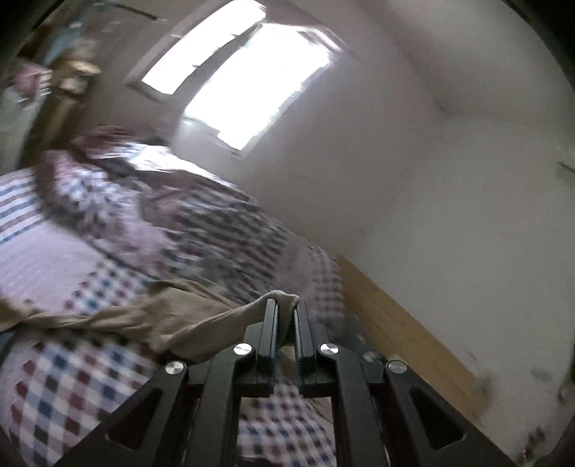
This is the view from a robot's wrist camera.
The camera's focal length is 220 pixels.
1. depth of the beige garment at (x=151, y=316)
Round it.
44 centimeters
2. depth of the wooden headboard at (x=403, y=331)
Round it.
110 centimeters
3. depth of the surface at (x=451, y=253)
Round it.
111 centimeters
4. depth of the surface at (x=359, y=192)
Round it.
163 centimeters
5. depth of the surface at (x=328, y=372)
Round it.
7 centimeters
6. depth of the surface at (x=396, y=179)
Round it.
168 centimeters
